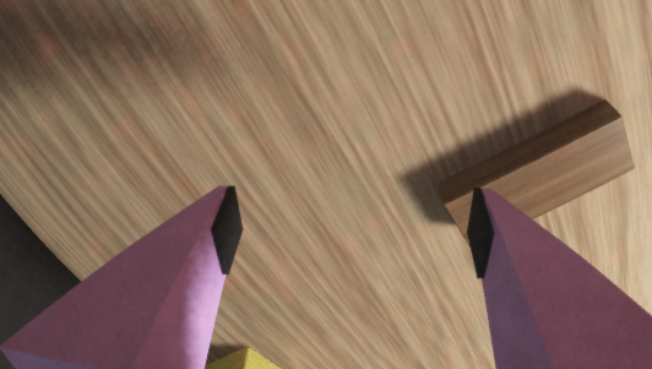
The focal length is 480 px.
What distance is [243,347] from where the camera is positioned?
0.982 feet

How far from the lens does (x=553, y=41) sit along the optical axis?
175 mm

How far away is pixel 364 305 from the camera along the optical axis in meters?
0.270

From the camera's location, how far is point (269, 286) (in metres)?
0.263

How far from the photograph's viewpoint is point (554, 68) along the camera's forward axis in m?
0.182

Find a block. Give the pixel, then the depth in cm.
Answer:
(547,166), 19.0 cm

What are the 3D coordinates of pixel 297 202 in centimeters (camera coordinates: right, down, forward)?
(-1.4, 0.9, 22.9)

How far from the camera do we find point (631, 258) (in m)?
0.243

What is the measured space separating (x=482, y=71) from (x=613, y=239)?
5.24 inches

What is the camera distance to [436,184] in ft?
0.719

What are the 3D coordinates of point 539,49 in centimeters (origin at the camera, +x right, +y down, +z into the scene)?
(8.6, -5.5, 17.8)

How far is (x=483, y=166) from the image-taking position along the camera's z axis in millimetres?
207
